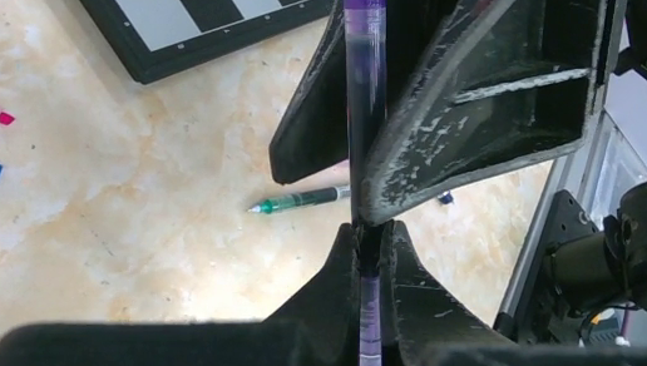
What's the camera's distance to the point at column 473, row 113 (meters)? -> 0.139
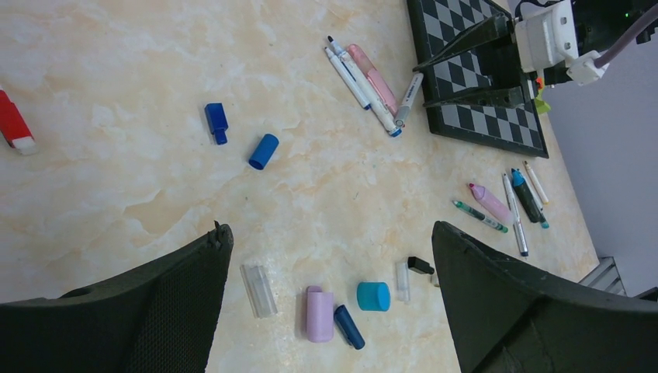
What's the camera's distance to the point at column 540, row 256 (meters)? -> 0.547
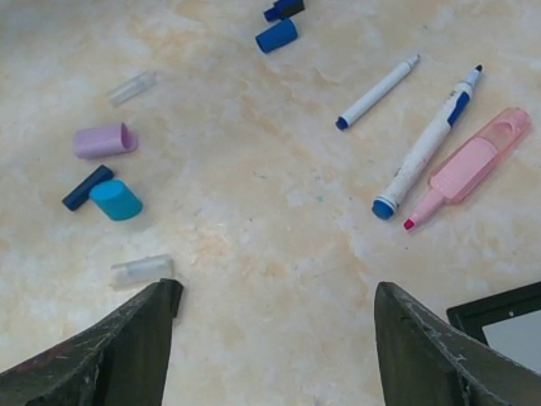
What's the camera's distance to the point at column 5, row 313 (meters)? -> 0.381
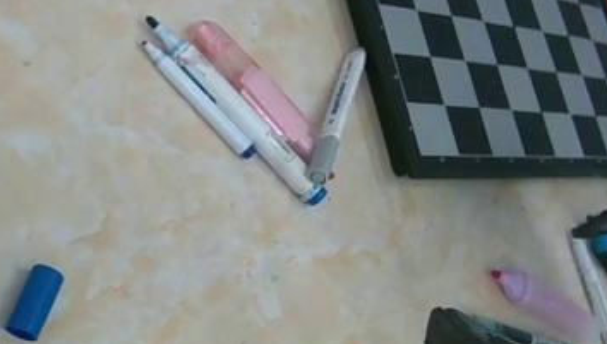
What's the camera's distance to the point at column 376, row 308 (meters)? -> 0.434
